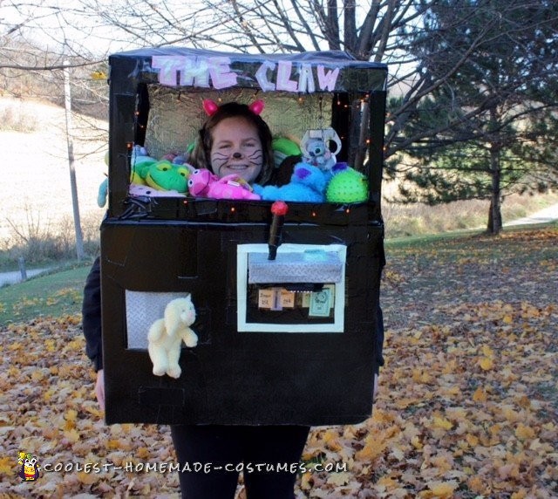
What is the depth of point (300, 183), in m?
1.809
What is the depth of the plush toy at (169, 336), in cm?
159.9
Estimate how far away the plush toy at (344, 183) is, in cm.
170.1
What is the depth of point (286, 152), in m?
2.166
